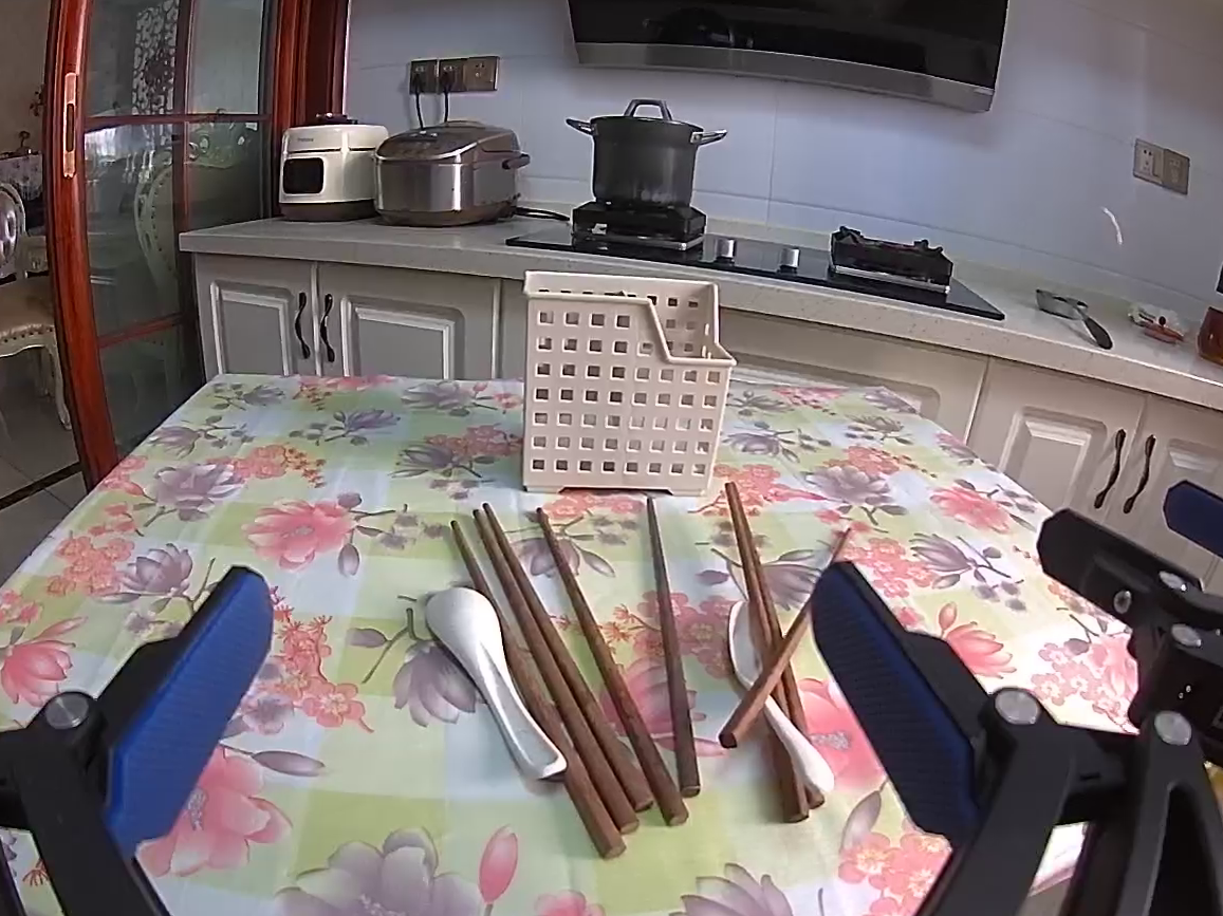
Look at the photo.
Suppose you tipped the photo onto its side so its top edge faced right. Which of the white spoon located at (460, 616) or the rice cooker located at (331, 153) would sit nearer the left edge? the white spoon
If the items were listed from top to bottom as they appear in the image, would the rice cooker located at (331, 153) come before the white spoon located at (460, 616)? yes
